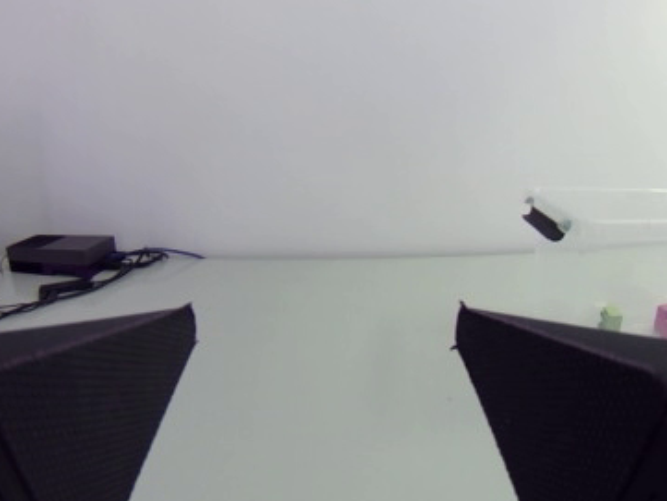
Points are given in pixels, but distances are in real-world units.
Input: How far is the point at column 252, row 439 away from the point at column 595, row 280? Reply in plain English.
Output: That's roughly 32 centimetres.
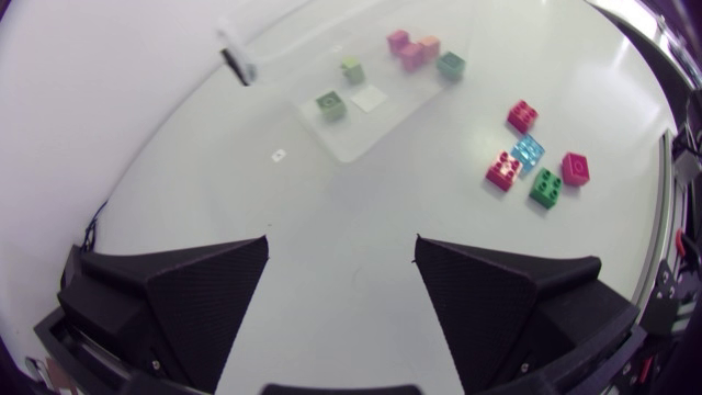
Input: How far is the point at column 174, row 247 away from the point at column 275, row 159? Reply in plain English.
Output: That's roughly 22 centimetres.
